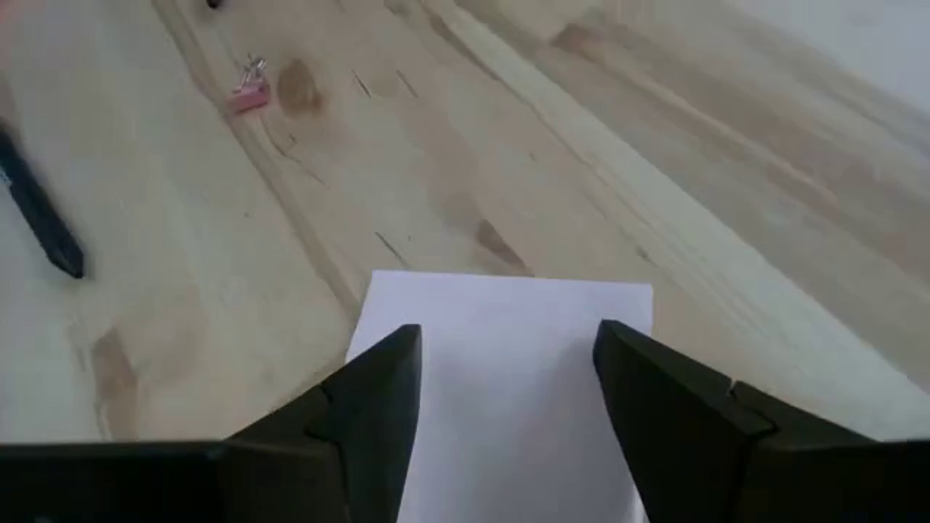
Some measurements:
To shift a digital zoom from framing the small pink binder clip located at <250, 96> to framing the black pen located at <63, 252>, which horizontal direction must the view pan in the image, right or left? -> left
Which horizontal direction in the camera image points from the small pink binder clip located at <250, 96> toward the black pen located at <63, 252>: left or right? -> left
